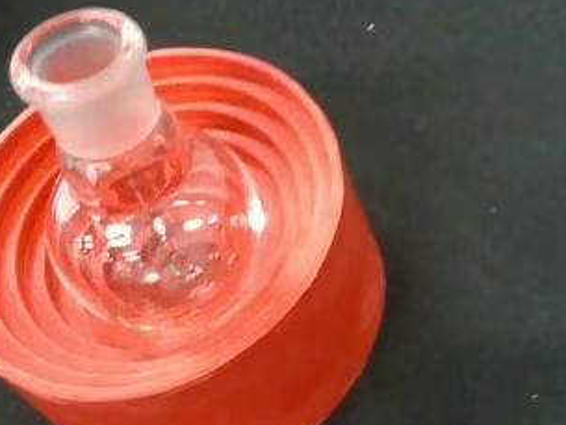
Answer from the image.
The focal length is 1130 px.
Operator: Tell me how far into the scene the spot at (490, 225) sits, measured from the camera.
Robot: 294 millimetres
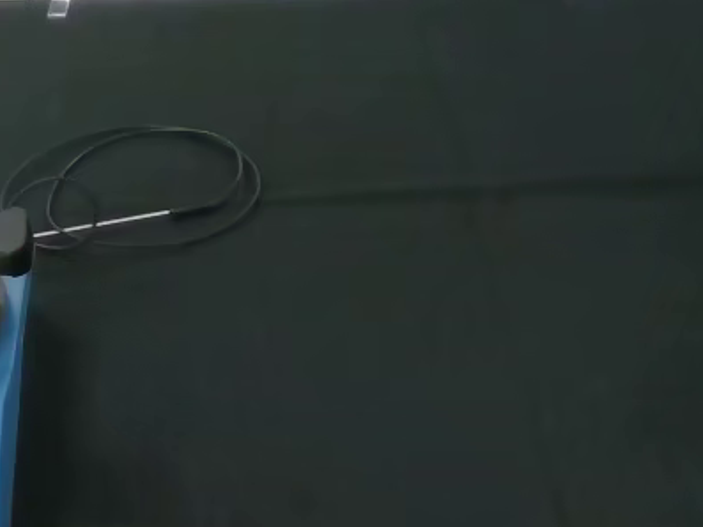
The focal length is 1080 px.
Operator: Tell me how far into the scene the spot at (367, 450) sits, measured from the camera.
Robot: 623 millimetres
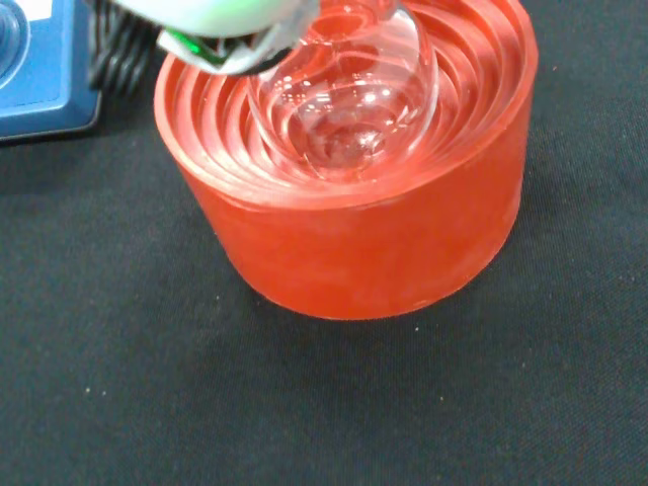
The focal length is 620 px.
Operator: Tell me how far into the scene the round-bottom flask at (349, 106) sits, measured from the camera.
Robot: 154 millimetres
